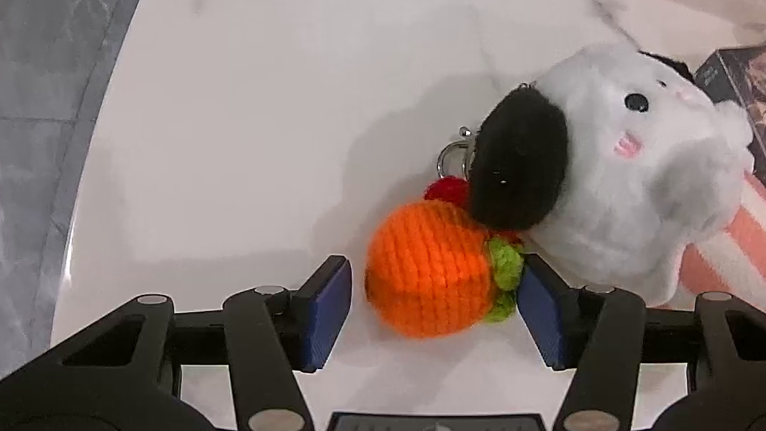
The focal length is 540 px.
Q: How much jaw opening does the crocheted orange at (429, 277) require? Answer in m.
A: 0.032
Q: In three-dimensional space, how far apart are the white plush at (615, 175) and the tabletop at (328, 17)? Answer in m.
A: 0.143
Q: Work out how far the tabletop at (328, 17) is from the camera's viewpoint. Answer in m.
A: 0.224
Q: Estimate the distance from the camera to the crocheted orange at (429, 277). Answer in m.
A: 0.129
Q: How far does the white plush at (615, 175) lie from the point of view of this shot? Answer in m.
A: 0.134
